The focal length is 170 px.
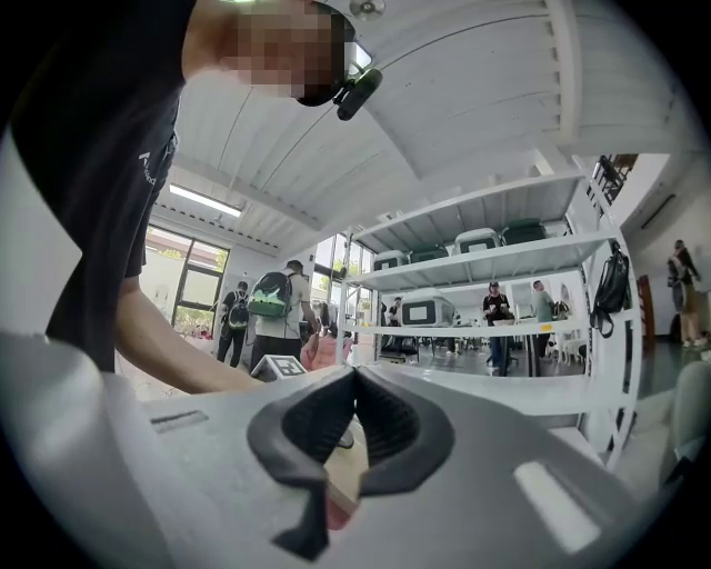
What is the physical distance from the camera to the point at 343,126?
1.54 meters

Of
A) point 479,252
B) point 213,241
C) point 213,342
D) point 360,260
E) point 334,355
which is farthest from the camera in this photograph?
point 360,260

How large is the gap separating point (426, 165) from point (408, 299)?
200.6 cm

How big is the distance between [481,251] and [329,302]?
17.244ft

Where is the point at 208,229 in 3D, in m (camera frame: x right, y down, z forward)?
(-3.726, -1.330, 3.303)

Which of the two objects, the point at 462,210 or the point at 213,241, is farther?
the point at 213,241

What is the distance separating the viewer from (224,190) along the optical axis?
2.20m

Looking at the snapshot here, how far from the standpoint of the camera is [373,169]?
7.056ft

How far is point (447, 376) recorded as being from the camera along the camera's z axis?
4.527 feet

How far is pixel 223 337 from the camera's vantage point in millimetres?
2540

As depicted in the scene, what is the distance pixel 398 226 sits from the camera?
5.083 feet

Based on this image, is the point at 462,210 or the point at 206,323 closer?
the point at 462,210

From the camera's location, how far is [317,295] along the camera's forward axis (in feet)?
18.47

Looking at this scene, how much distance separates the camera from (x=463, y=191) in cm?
226.9

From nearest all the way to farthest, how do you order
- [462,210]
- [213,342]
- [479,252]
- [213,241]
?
[479,252]
[462,210]
[213,342]
[213,241]

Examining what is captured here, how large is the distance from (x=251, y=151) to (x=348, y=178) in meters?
1.48

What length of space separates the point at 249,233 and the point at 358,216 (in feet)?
10.08

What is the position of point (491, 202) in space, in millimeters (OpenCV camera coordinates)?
(1083, -640, 1060)

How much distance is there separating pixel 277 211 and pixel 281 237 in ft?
4.56

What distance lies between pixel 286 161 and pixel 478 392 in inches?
132.45

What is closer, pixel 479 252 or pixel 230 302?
pixel 479 252

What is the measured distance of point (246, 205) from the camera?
284.1cm

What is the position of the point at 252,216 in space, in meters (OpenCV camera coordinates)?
(-2.290, -1.462, 3.219)
